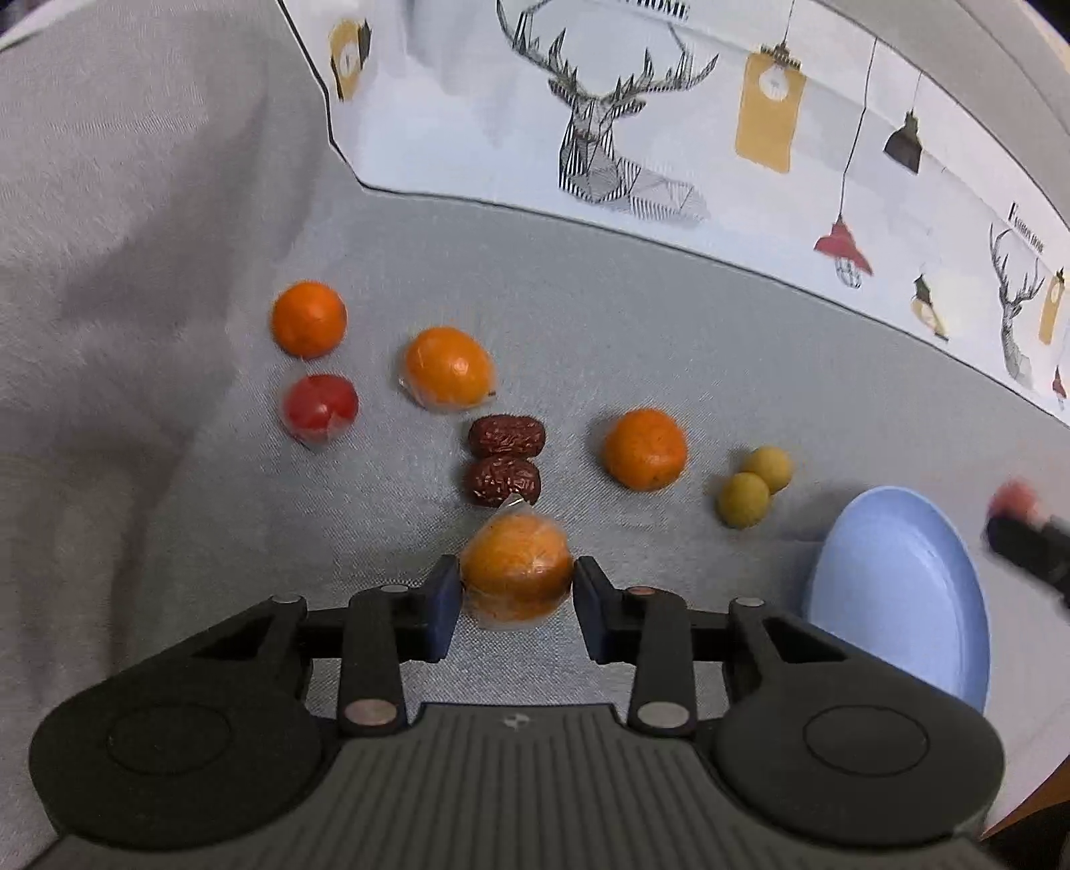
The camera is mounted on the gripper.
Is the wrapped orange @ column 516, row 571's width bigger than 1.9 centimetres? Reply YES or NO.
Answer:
YES
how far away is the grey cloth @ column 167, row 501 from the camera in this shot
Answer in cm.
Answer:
~17.8 centimetres
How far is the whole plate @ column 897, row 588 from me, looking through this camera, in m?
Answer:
~0.238 metres
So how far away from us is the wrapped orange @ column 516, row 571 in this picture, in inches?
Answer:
~5.6 inches
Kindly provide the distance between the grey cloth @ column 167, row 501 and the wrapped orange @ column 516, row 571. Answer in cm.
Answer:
~15.9 centimetres
